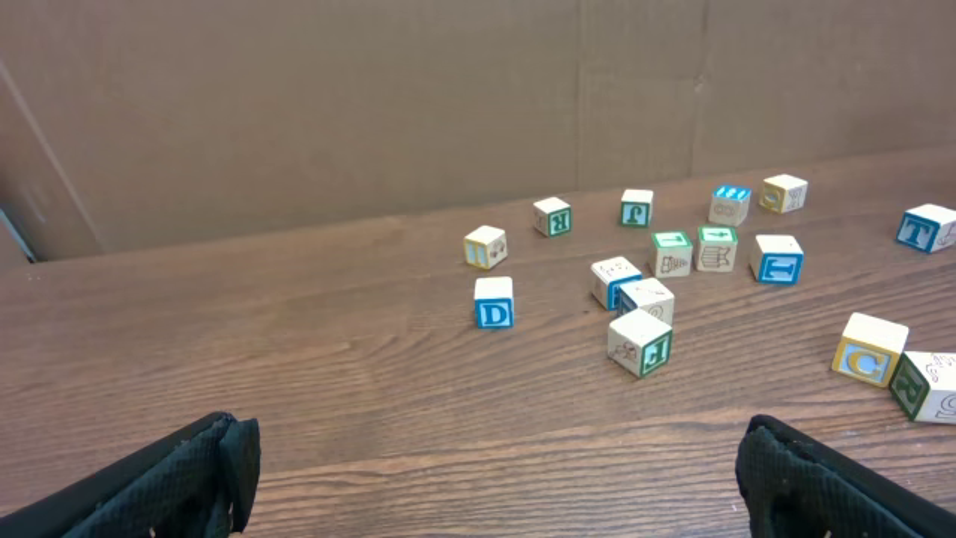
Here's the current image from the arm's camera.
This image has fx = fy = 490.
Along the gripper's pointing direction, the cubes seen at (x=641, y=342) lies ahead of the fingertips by 0.20 m.
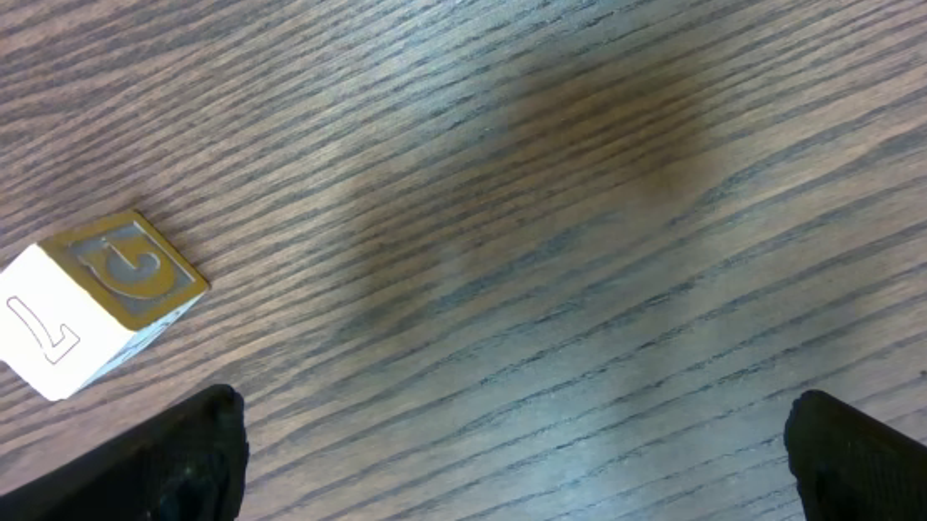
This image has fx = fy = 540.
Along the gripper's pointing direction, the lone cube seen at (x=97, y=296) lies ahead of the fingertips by 0.03 m.
